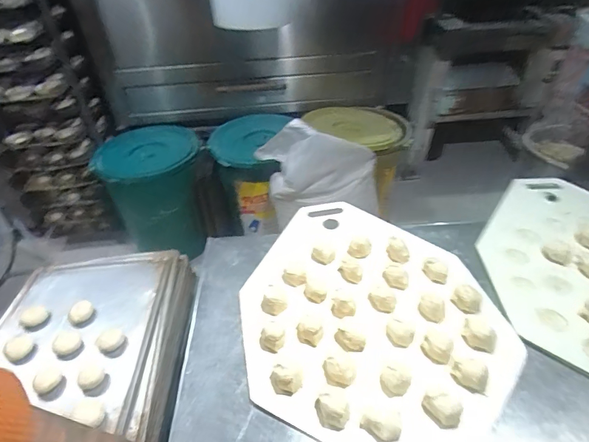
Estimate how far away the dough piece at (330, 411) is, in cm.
49.2
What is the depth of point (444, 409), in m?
0.47
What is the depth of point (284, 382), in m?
0.52
